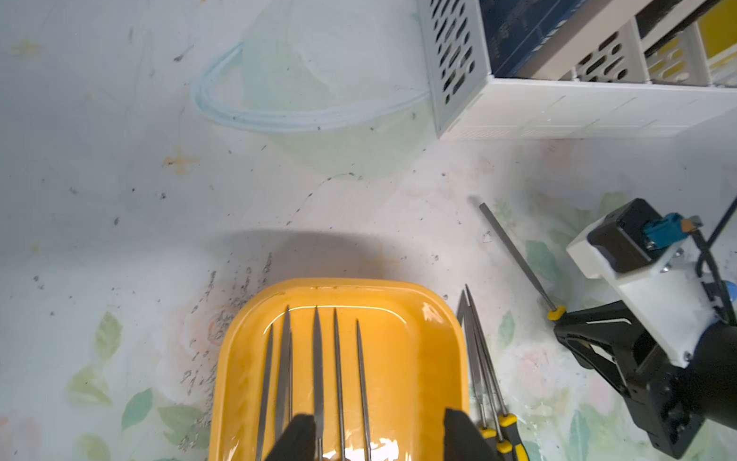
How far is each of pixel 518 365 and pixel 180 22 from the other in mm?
430

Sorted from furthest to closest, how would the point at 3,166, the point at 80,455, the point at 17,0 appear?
the point at 17,0
the point at 3,166
the point at 80,455

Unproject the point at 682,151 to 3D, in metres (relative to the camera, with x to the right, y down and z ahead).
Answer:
(0.408, -0.096, 0.401)

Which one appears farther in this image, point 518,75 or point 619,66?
point 619,66

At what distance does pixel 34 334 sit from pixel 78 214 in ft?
0.274

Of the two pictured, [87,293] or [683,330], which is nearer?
[683,330]

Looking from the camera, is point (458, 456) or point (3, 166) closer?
point (458, 456)

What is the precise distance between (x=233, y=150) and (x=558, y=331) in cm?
33.2

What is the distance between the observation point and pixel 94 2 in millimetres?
279

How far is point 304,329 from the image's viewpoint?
26.5 centimetres

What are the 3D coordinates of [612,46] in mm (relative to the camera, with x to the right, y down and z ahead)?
(237, -166, 304)

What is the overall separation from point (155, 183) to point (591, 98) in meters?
0.380

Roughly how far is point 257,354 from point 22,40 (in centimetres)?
29.6

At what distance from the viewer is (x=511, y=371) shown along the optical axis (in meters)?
0.300

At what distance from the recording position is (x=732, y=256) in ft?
1.289

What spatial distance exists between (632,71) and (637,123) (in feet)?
0.268

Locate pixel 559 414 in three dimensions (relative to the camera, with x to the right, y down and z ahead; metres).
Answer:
(0.189, 0.170, 0.303)

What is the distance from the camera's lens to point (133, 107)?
27.0 cm

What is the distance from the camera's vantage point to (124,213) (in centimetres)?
25.5

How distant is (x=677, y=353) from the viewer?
0.190 metres

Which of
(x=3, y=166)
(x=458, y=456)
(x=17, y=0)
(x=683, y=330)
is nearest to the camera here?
(x=458, y=456)

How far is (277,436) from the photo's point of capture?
0.805 ft

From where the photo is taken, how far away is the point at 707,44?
0.327 m
